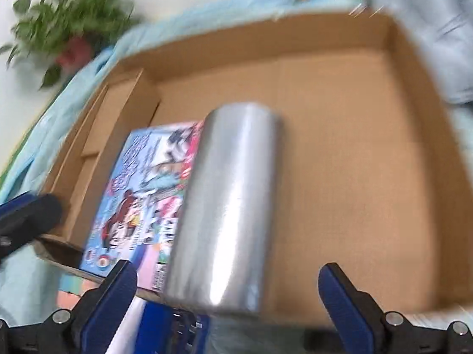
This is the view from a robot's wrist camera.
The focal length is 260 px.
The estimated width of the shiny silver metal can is 6.6 cm.
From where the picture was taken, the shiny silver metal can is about 17.0 cm away.
